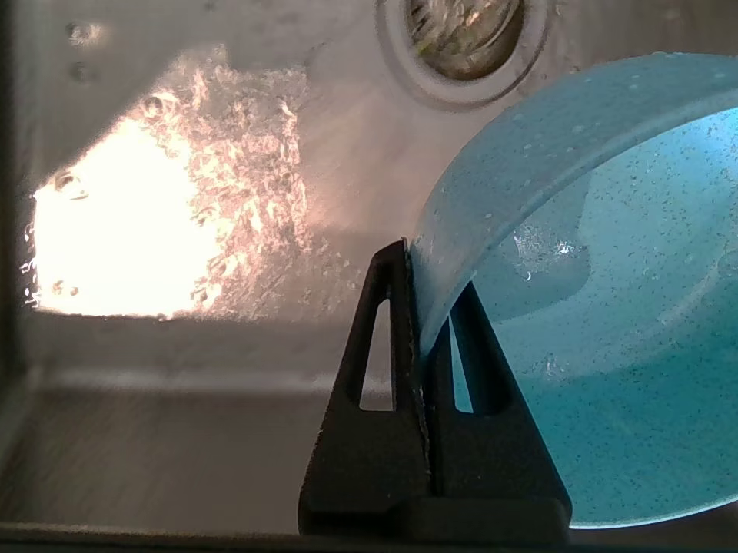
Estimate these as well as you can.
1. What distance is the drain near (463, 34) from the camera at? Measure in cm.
Roughly 30.8 cm.
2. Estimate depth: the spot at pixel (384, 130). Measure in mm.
Roughly 312 mm.
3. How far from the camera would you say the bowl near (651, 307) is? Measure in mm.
Roughly 176 mm.
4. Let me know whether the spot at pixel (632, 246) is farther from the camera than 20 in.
No.
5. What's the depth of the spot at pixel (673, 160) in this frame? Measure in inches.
Roughly 5.7 in.
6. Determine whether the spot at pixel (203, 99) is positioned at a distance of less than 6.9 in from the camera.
No.
